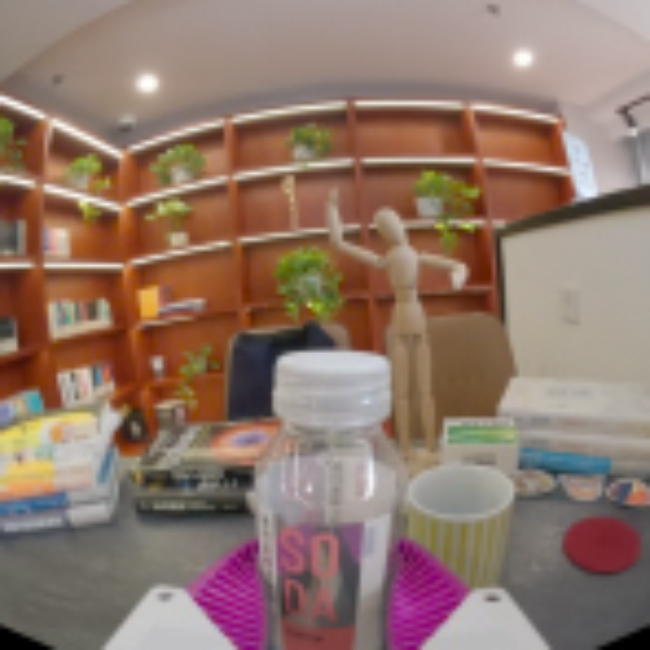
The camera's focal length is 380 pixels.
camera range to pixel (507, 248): 123.1 cm
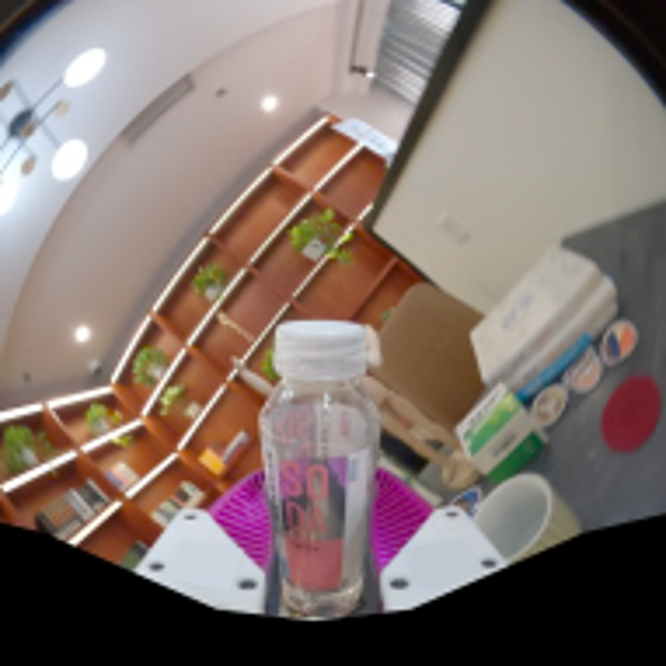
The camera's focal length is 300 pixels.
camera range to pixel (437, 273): 118.3 cm
